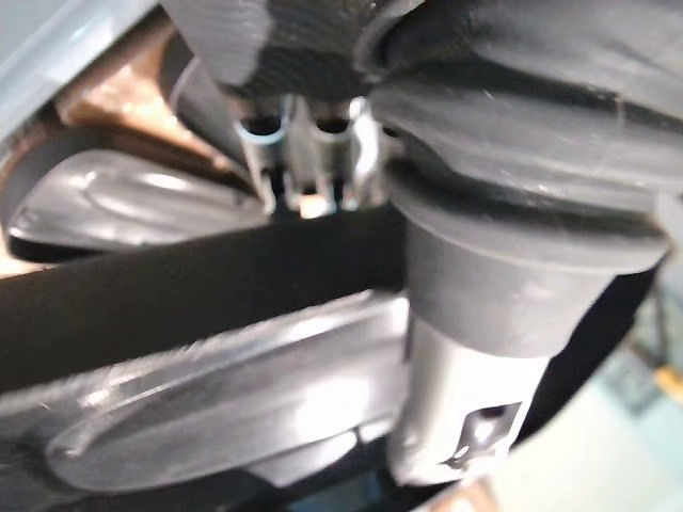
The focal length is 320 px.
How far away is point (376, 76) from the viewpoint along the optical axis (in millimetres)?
67

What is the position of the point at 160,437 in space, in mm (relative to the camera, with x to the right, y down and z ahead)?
(-53, 47, 90)

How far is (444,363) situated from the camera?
8.2 centimetres

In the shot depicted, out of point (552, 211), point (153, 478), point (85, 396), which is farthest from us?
point (153, 478)

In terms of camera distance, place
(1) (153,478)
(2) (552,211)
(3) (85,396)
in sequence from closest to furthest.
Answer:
(2) (552,211), (3) (85,396), (1) (153,478)

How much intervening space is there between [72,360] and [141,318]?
0.049ft

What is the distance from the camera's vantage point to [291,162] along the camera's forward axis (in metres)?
0.109

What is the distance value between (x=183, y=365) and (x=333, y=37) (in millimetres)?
78

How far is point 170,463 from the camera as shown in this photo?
3.84 inches

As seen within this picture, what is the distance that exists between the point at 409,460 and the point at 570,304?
59 mm

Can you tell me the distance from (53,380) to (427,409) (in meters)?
0.086

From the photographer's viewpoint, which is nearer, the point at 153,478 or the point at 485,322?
the point at 485,322

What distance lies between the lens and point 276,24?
0.192 feet

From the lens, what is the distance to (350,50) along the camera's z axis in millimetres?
63

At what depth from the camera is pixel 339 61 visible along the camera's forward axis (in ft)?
0.217

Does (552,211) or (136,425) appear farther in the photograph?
(136,425)

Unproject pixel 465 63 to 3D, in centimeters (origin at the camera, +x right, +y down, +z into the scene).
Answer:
(1.6, -3.0, 4.7)

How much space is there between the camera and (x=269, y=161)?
0.111m

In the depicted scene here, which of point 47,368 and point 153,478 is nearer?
point 47,368

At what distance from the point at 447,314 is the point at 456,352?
1.1 cm

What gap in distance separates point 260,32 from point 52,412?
9.1 centimetres

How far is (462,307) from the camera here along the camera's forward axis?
0.072 m

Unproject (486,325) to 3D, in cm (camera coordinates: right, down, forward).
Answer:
(2.9, 1.3, 7.1)
